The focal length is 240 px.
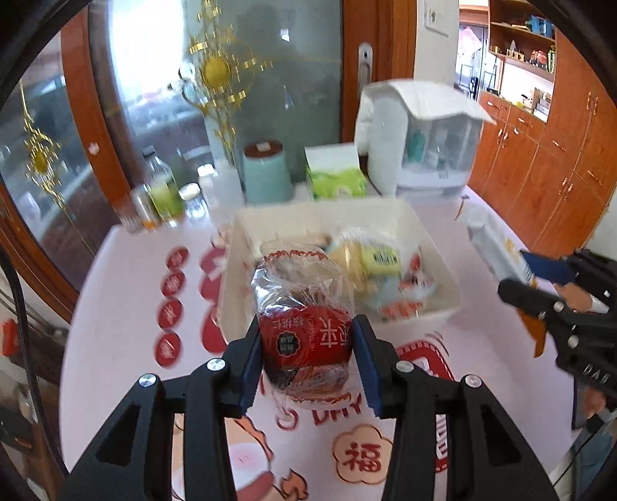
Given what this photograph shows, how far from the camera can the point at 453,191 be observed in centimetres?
51.4

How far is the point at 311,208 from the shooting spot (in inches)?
16.19

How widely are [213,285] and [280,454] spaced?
0.299m

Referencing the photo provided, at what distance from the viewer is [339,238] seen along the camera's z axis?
0.407 metres

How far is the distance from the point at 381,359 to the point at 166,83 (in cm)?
61.8

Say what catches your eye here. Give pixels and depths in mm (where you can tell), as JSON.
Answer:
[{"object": "teal canister", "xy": [268, 174], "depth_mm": 481}, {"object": "red label", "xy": [305, 335], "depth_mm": 98}, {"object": "white snack bin", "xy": [424, 316], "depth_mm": 253}, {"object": "green tissue box", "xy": [336, 179], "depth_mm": 509}, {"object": "pink printed tablecloth", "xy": [127, 308], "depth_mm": 364}, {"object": "white clear-fronted cabinet", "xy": [428, 147]}]

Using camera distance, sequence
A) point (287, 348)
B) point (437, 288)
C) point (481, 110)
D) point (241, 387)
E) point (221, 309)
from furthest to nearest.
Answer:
point (481, 110) > point (437, 288) > point (221, 309) > point (287, 348) > point (241, 387)

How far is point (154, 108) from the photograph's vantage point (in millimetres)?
384

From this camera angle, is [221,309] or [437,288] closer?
[221,309]

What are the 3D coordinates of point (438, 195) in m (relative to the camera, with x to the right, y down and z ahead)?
(0.336, -0.168, 0.521)

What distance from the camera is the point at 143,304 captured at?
14.64 inches

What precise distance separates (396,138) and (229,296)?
0.425 m

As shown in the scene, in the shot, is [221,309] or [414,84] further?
[414,84]

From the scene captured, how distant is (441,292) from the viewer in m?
0.309

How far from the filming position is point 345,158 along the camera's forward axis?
0.521 m

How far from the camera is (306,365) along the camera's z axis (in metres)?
0.095

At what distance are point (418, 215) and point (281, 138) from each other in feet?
1.282

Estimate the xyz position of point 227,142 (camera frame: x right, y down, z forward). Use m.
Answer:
(-0.195, -0.294, 0.512)
